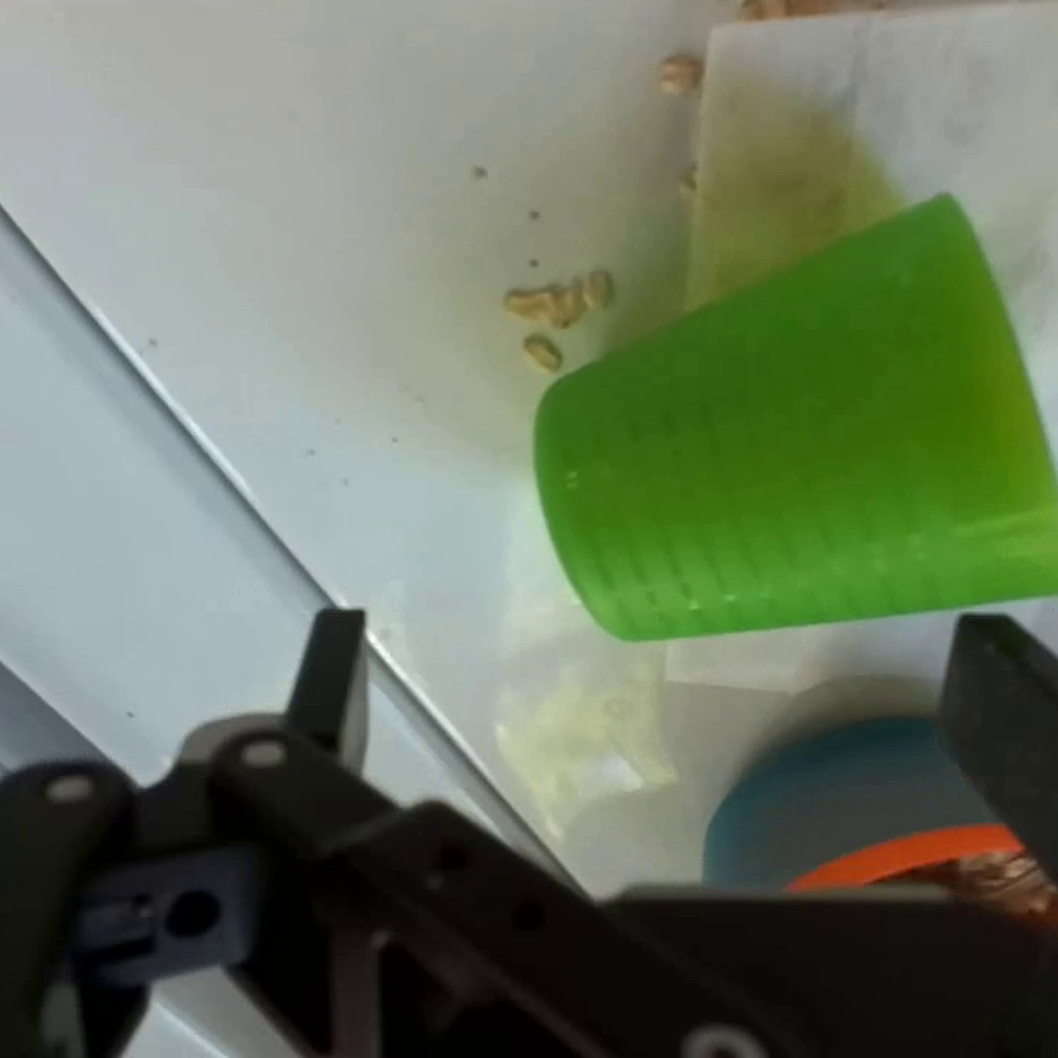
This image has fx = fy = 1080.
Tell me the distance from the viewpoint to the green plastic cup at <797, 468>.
18.1 cm

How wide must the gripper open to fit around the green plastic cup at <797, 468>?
8.3 cm

